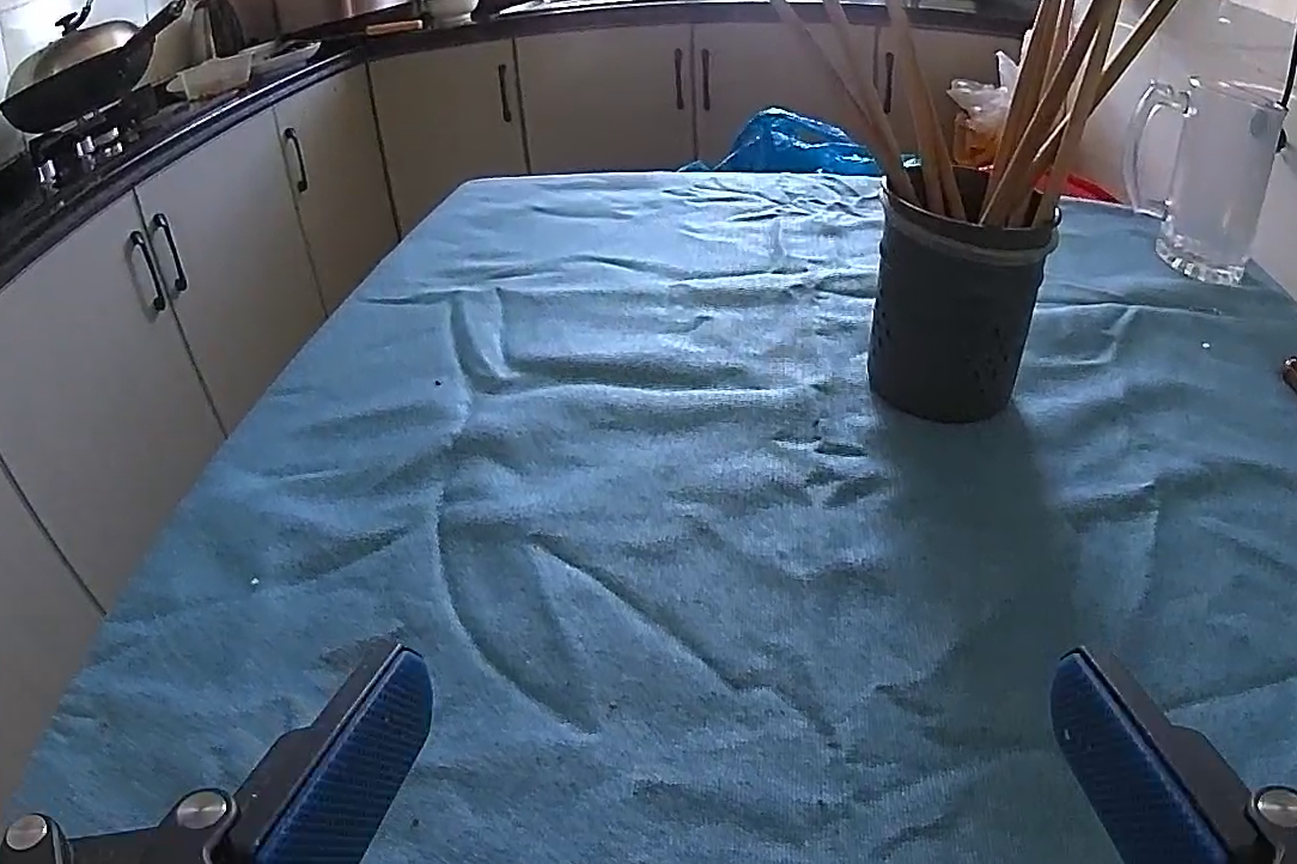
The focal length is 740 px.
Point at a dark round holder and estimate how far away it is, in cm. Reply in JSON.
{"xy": [958, 288], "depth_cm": 29.6}
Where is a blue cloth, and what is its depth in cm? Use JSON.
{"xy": [738, 862], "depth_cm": 18.2}
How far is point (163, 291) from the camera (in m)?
0.817
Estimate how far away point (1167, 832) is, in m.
0.070
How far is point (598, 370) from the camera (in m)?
0.368
